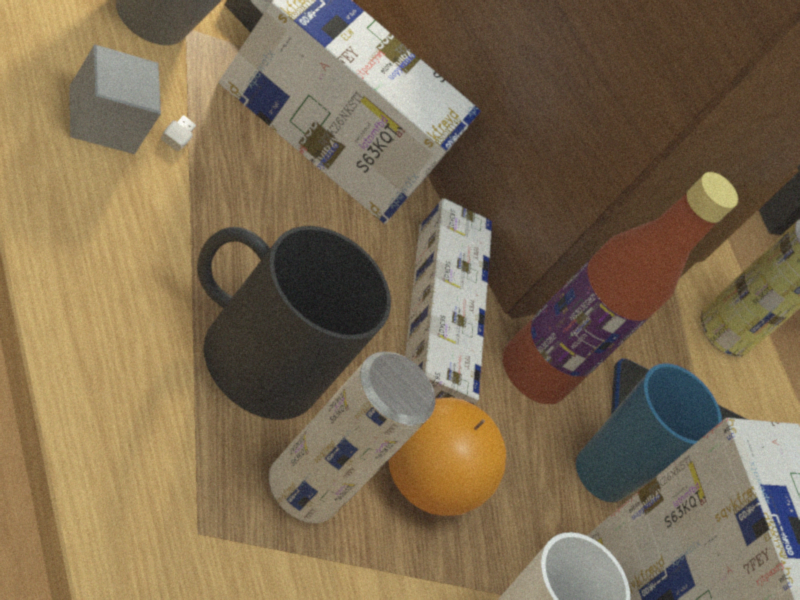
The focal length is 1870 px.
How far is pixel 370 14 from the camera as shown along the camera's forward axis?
4.986 ft

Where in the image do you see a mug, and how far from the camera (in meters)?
(273,335), 1.206 meters

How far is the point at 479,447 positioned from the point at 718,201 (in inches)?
9.11

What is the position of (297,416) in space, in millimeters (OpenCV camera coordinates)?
(-70, 79, 1276)

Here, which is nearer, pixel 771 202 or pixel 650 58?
pixel 650 58

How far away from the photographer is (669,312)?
154.9 centimetres

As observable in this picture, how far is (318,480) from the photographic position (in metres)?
1.189

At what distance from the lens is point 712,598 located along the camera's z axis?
1.163m

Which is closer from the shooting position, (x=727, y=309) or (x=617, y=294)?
(x=617, y=294)

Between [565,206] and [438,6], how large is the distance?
199 mm

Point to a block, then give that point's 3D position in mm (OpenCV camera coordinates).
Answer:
(114, 99), at (-197, -138, 1292)

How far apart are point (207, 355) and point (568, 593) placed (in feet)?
0.944

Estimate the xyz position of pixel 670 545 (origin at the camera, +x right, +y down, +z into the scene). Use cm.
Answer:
(17.3, 15.7, 120.0)

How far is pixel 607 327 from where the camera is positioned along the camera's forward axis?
1337mm

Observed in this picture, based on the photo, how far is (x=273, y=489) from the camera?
4.001 feet

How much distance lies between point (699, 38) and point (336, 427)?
0.369 metres

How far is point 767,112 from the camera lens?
1.322 m

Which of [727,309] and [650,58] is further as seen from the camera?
[727,309]

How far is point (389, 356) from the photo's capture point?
116.0cm
